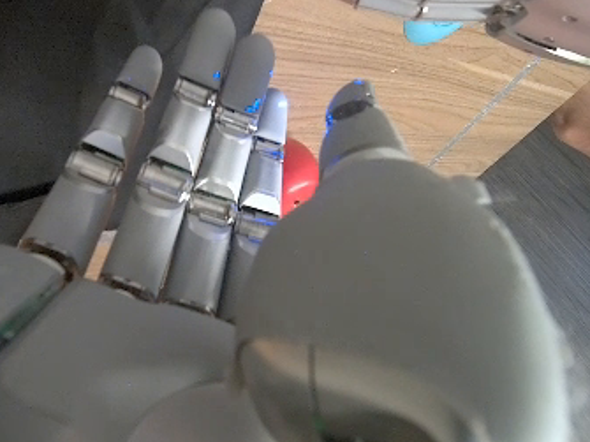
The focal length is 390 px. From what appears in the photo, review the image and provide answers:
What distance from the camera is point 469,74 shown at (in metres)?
0.502

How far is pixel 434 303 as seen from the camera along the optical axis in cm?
5.7

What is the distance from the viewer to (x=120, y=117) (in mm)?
107

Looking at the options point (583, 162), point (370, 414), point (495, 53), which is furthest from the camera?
point (583, 162)

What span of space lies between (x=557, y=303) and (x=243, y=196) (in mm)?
2106

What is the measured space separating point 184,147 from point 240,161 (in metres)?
0.017

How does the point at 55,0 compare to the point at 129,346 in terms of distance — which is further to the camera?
the point at 55,0

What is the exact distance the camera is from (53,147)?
0.801 ft

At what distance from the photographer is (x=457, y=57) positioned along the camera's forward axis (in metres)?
0.456

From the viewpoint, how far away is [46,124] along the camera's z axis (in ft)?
0.757

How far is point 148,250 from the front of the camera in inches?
3.71

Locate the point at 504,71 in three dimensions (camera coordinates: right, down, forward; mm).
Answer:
(251, -172, 540)

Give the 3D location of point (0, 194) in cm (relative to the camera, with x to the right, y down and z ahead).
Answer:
(-21.1, -1.7, 24.7)

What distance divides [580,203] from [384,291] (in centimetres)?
211.7

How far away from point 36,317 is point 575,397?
223.6 centimetres

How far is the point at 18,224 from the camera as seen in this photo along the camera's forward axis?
27.0 cm

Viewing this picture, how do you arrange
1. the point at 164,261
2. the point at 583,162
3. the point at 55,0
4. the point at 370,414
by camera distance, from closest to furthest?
the point at 370,414 → the point at 164,261 → the point at 55,0 → the point at 583,162

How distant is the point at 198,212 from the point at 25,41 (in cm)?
17.5

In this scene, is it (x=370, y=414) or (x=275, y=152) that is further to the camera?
(x=275, y=152)

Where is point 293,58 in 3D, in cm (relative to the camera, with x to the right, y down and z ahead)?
(-0.4, -12.4, 32.8)

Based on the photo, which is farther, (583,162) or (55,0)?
(583,162)

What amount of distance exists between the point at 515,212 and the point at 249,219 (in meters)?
2.105

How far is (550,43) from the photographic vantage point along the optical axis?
0.228 metres
